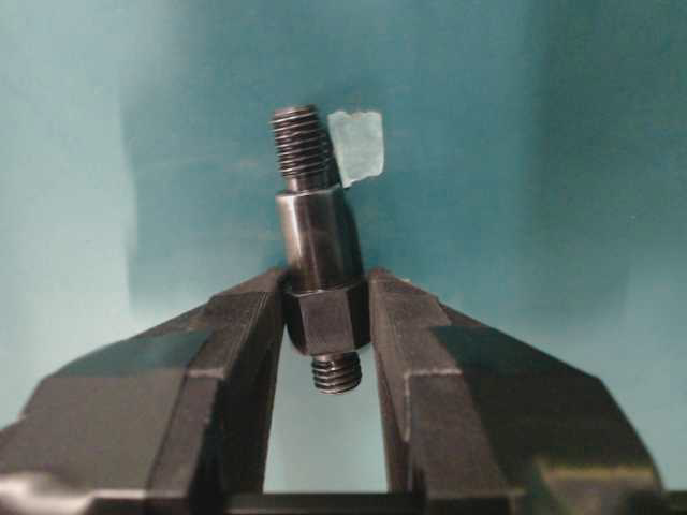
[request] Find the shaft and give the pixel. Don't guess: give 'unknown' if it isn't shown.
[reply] <313, 241>
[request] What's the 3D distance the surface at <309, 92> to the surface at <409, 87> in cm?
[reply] 2 cm.
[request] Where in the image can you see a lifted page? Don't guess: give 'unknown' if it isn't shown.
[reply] unknown
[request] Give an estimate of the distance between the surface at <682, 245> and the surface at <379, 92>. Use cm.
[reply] 8 cm.
